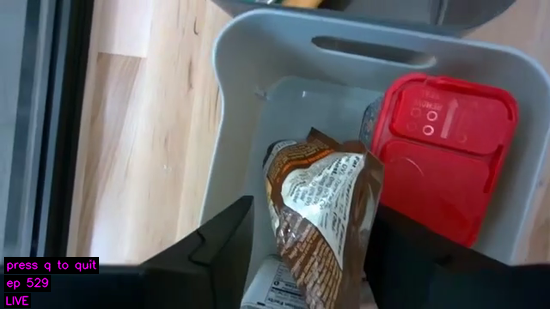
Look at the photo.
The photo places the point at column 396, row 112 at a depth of 10.7 centimetres.
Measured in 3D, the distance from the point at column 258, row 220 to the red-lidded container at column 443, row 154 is 13.2 centimetres.
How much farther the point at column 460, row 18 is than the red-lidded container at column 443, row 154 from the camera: 7.4 centimetres.
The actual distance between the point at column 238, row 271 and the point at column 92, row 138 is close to 20.8 centimetres.
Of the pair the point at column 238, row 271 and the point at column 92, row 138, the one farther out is the point at column 92, row 138.
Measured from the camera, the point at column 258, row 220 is 20.1 centimetres away.
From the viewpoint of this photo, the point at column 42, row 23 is 21.4 centimetres away.
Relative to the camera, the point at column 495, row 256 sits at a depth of 11.3 centimetres.
